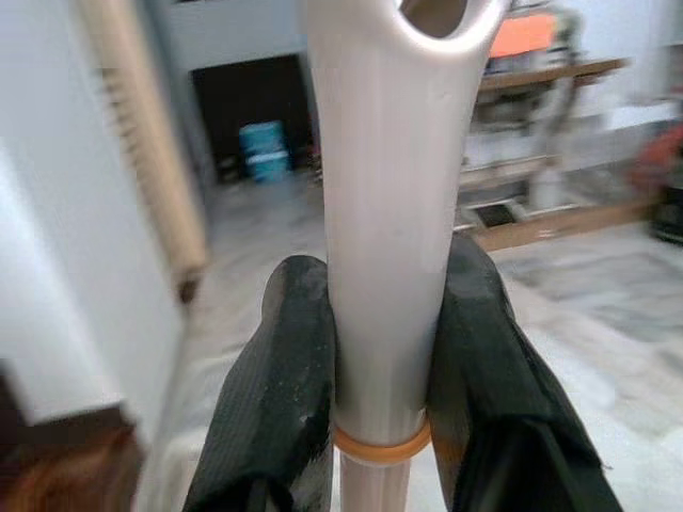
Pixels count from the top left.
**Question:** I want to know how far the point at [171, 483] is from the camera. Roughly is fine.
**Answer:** About 39 in.

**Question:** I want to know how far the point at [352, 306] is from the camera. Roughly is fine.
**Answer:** About 3 in.

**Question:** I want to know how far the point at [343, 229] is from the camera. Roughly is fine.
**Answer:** About 3 in.

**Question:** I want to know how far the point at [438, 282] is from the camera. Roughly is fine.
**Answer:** About 3 in.

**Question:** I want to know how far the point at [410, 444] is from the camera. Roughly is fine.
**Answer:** About 4 in.

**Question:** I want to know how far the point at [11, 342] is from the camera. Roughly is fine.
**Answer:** About 34 in.

